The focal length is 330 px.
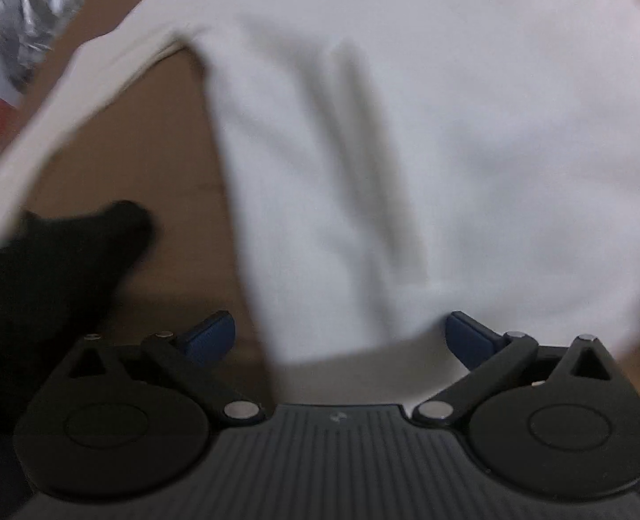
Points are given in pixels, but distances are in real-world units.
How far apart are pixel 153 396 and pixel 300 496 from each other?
4.3 centimetres

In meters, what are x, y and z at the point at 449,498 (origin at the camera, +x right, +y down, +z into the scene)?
(0.022, 0.042, 0.043)

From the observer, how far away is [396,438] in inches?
2.34

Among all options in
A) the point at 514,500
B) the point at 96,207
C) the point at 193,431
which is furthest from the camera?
the point at 96,207

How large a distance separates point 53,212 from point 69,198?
0.027m

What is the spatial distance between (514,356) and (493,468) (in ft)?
0.144

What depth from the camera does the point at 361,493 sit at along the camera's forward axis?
47mm

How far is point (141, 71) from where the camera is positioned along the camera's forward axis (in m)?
0.229

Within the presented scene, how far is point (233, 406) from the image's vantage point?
0.229 ft

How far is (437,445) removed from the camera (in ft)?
0.184

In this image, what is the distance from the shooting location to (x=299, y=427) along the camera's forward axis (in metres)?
0.064

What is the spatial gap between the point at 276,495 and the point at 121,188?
227mm

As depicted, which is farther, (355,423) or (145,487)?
(355,423)

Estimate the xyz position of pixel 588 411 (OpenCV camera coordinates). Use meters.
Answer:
(0.062, 0.036, 0.052)

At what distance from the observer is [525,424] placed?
5.5cm

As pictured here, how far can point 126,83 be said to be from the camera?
230 millimetres

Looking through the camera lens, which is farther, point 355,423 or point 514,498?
point 355,423

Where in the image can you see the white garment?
(465, 140)
